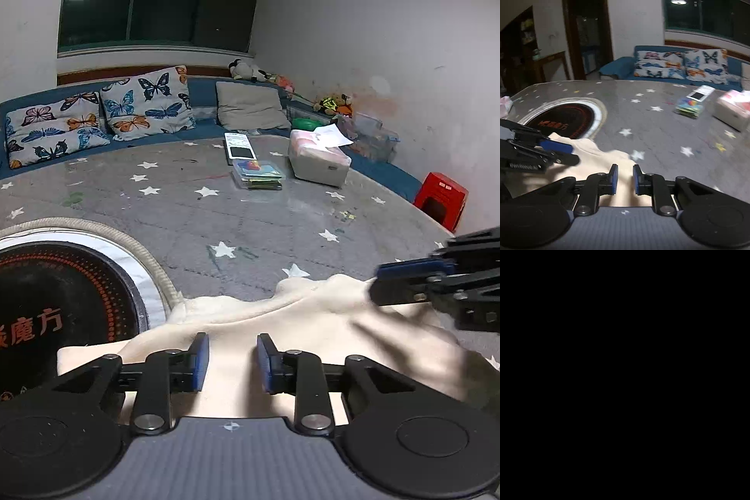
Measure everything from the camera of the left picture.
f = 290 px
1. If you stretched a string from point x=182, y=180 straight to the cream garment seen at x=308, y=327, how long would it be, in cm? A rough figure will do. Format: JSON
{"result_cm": 28}
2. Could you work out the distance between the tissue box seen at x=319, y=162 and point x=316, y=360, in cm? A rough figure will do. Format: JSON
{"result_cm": 38}
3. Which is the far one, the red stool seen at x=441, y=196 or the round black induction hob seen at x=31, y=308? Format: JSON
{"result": "red stool"}
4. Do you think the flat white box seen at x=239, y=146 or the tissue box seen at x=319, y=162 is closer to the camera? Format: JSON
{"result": "tissue box"}
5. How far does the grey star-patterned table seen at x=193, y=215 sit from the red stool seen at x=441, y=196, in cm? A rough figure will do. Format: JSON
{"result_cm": 172}
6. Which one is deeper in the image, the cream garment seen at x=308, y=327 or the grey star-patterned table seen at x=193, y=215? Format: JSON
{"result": "grey star-patterned table"}
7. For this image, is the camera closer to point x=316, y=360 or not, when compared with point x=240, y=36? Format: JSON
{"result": true}
